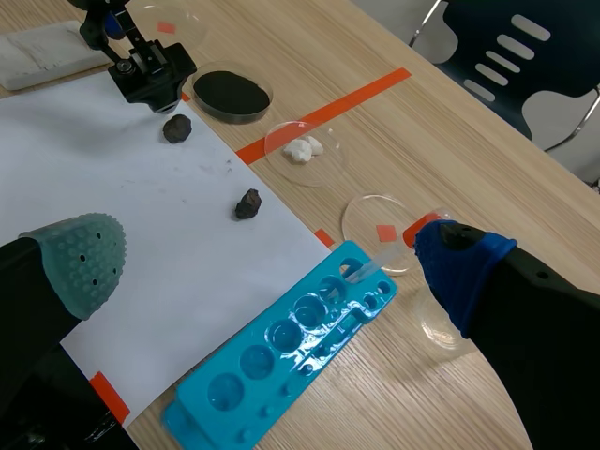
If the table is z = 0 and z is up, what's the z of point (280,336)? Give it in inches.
0.6 in
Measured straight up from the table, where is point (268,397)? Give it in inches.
0.6 in
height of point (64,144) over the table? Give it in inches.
0.0 in
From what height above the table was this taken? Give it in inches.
11.2 in
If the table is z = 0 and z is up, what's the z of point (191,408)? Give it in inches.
0.8 in
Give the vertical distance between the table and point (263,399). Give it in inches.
0.6 in
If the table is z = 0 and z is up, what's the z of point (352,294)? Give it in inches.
1.1 in
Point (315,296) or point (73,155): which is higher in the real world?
point (315,296)
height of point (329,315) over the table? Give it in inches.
0.9 in
